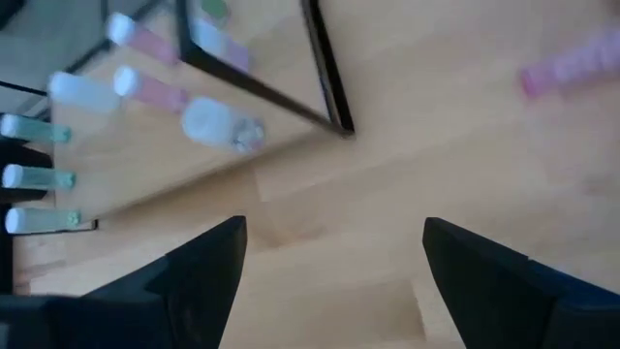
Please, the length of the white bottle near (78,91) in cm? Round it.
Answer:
8 cm
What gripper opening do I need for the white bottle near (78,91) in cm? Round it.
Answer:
4 cm
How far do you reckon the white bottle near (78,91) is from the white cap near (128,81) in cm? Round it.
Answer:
17 cm
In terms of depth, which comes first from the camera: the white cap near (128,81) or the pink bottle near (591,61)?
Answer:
the pink bottle
